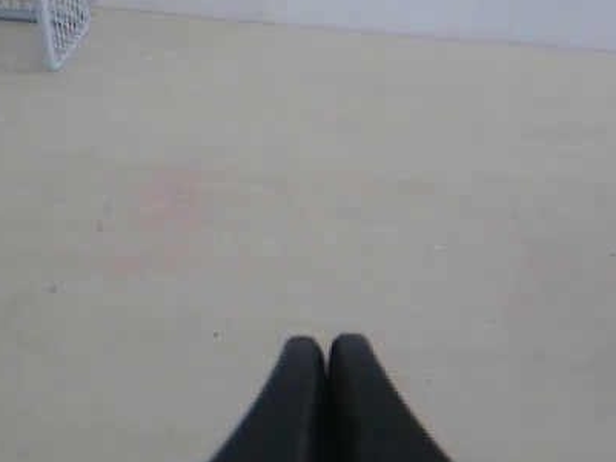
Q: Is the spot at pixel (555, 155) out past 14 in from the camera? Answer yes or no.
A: Yes
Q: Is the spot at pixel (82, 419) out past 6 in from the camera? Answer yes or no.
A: Yes
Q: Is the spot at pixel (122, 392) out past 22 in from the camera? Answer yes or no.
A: No
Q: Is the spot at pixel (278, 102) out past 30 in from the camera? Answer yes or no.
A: No
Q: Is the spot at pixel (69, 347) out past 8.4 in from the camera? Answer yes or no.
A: Yes
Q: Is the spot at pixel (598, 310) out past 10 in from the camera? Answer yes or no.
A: Yes
